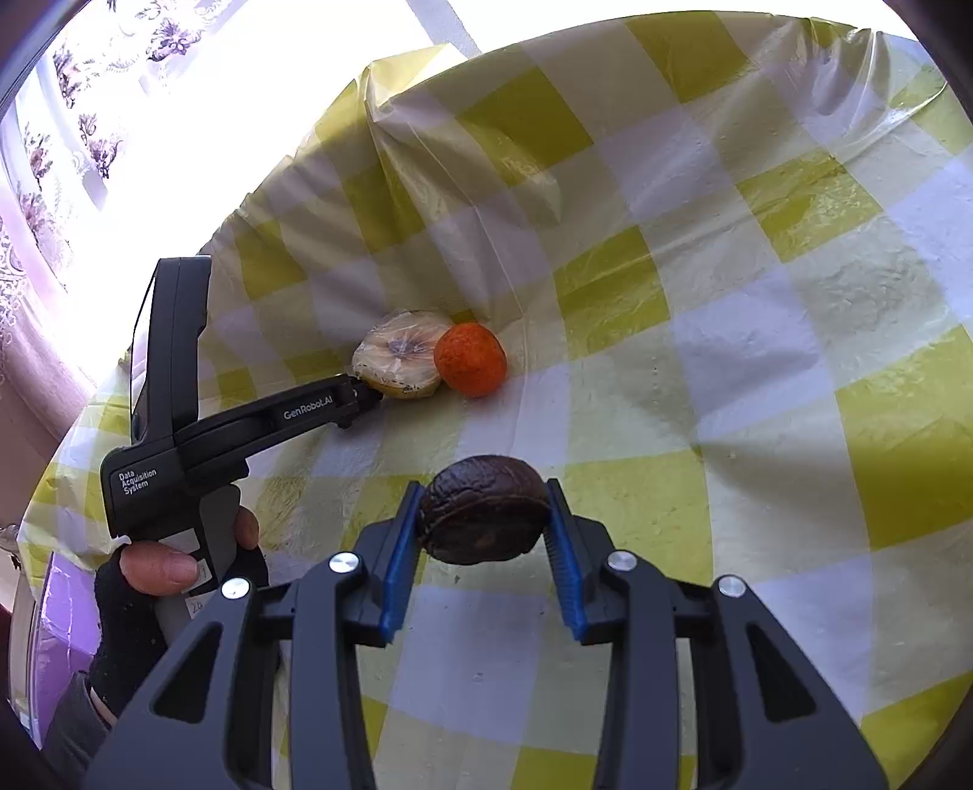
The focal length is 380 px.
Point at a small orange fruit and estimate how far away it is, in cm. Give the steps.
Pixel: (471, 360)
Edges: (452, 327), (489, 393)
Size in the image = sqrt((489 - 452)^2 + (393 - 327)^2) = 76 px
True size: about 4.0 cm
Depth = focal length * true size / size in the image = 380 * 4.0 / 76 = 20.0 cm
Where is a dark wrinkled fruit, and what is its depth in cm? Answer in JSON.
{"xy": [484, 508], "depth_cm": 9.1}
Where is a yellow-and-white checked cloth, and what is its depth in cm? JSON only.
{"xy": [707, 228], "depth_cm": 13.7}
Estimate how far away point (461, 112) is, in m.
0.16
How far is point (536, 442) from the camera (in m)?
0.17
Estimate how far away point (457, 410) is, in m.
0.20
